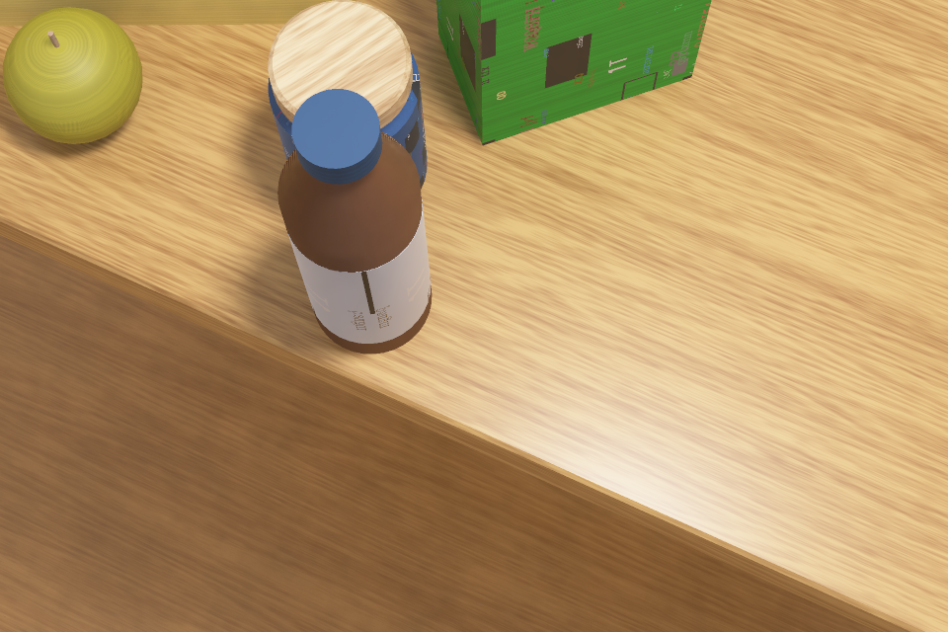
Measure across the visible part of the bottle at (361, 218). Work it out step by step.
Real size ≈ 5.1 cm
Opposite edges: (290, 241), (421, 200)
Apparent size = √((421 − 290)² + (241 − 200)²) = 137 px
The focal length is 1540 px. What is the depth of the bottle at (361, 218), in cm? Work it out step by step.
Distance from the camera = focal length × real size / apparent size = 1540 × 5.1 / 137 = 57.3 cm
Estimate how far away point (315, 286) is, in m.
0.613
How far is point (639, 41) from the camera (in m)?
0.665
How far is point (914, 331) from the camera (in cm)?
67.7
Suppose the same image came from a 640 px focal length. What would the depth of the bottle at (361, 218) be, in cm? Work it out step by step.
Distance from the camera = focal length × real size / apparent size = 640 × 5.1 / 137 = 23.8 cm
